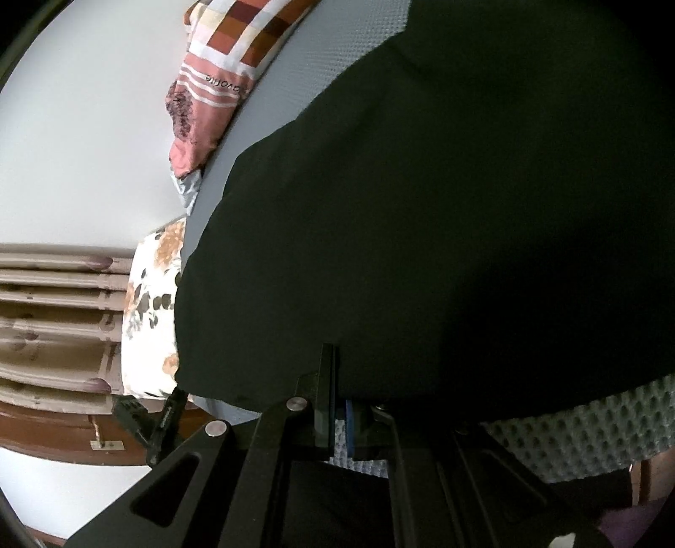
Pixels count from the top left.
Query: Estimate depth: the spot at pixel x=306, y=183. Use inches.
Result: That's 5.7 inches.
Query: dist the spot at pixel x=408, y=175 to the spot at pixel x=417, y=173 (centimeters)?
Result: approx 0.5 centimeters
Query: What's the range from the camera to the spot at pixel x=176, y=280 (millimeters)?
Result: It's about 676 millimeters away.
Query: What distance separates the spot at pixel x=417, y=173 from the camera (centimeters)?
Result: I'd say 9.8 centimeters.
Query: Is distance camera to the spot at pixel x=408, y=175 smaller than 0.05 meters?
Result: no
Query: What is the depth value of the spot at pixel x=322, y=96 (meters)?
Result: The spot at pixel x=322, y=96 sits about 0.139 meters away.
